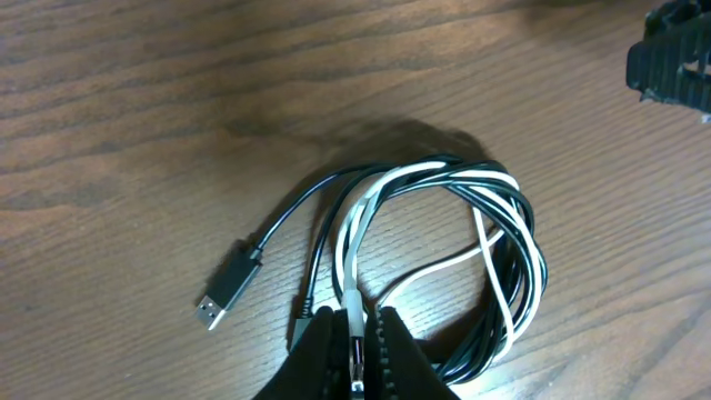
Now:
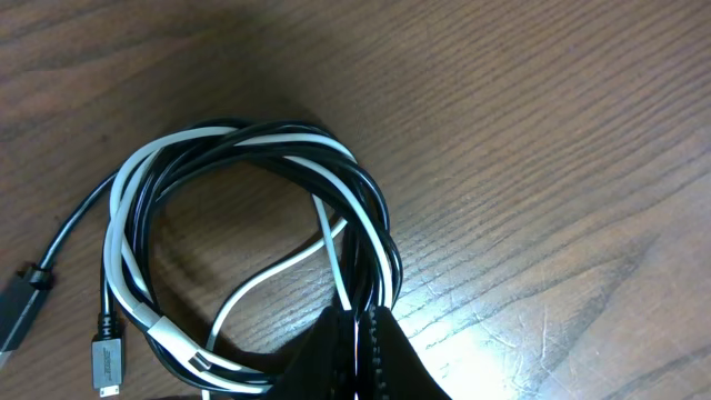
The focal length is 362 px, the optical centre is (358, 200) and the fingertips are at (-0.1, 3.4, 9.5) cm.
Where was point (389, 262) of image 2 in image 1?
[538, 261]
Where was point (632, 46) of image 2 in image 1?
out of view
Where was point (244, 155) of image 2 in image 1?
[449, 181]
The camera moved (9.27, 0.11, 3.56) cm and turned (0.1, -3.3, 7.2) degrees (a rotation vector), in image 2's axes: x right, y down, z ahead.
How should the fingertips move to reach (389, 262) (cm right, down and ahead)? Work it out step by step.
Match in image 1: (538, 261)
Lens distortion: small
With the camera's turn undone = (538, 261) rotated by (-0.1, 3.3, -7.2) degrees = (571, 238)
Disparity in x = 571 - 389 = 182 px
Pixels from centre = 571 - 358 = 213 px
Depth = (focal length * move right - pixels from centre * move ahead) / disparity = (362 * 9.27 - 213 * 3.56) / 182 = (3355.74 - 758.28) / 182 = 2597.46 / 182 = 14.3 cm
Right of the camera = (x - centre x) * depth / focal length = (389 - 358) * 14.3 / 362 = 1.2 cm
Down from the camera = (y - centre y) * depth / focal length = (262 - 200) * 14.3 / 362 = 2.4 cm
Offset = (right, down, depth) - fingertips = (1.2, 2.4, 14.3) - (-0.1, 3.4, 9.5) = (1.3, -1.0, 4.8) cm
If I closed now, would that point be between the fingertips? no
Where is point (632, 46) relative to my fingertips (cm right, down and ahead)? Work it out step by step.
Match in image 1: out of view, so can't triangulate
Depth ≈ 16.7 cm
Right of the camera ≈ 12.9 cm
Down from the camera ≈ -7.2 cm
Offset = (right, down, depth) - fingertips = (12.9, -7.2, 16.7) - (-0.1, 3.4, 9.5) = (13.0, -10.6, 7.2) cm
If I closed now, would that point be between the fingertips? no
